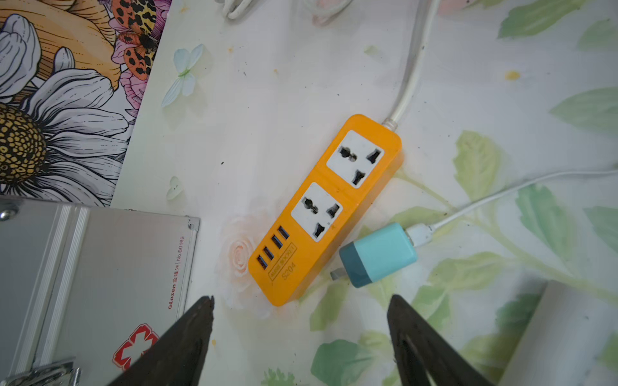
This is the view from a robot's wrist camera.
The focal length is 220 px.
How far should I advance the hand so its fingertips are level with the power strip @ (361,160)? approximately 9.7 cm
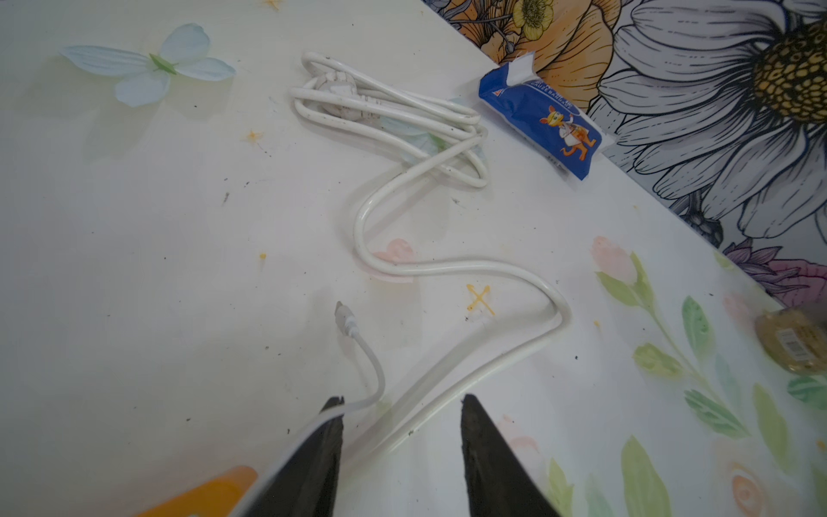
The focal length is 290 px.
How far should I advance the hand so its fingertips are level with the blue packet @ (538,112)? approximately 26.3 cm
